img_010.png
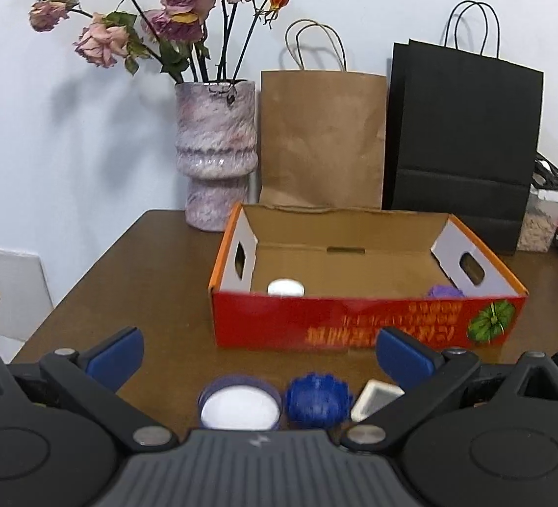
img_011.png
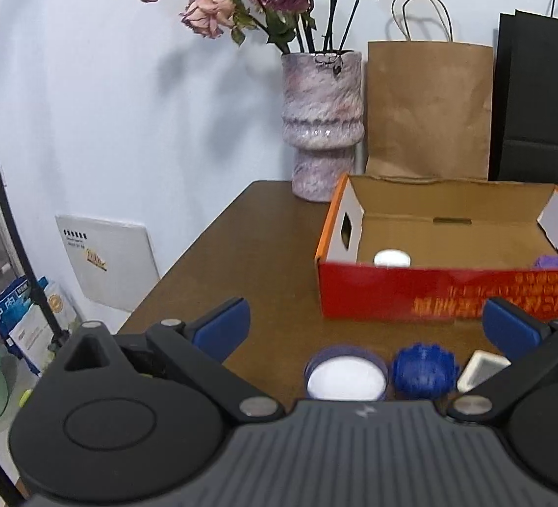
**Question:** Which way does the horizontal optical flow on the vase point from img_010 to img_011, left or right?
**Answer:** right

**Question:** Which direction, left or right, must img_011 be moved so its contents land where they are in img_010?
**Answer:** left

